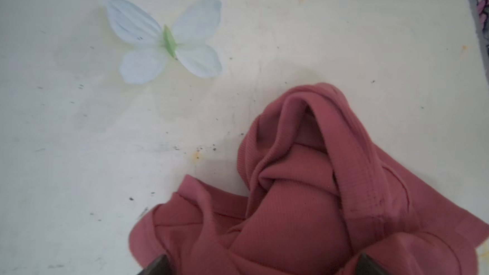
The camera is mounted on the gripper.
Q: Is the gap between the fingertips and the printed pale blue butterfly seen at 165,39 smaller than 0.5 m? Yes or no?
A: Yes
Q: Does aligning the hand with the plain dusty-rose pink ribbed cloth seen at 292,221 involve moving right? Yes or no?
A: Yes
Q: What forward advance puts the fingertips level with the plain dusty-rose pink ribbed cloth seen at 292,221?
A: Approximately 0.6 in
